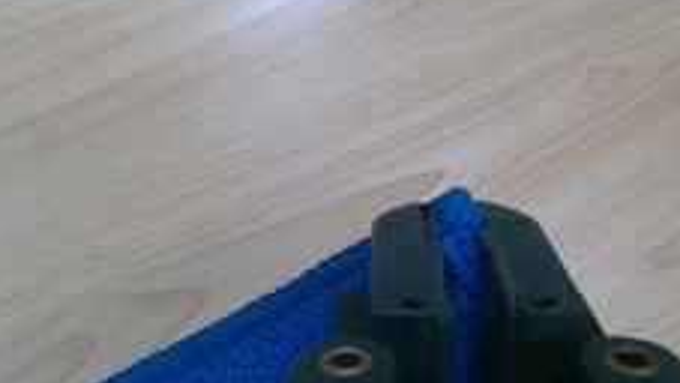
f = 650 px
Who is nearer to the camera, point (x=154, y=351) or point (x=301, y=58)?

point (x=154, y=351)

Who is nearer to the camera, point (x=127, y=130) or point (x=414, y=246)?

point (x=414, y=246)

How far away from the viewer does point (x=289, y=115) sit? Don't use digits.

nineteen centimetres

